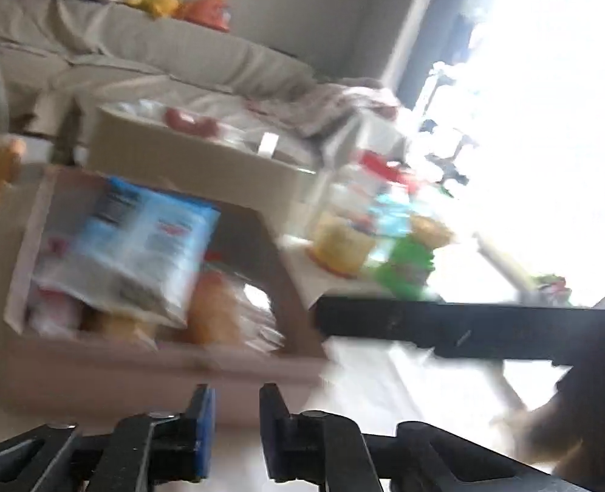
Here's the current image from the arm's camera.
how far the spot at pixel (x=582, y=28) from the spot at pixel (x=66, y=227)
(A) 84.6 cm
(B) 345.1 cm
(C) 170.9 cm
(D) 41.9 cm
B
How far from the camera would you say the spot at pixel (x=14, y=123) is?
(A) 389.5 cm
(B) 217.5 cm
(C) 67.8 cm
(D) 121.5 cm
D
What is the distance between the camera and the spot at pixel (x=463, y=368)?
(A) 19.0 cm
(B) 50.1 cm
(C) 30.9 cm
B
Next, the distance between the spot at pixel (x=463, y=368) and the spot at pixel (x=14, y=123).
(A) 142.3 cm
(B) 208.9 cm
A
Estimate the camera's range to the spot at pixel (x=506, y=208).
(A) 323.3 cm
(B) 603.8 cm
A
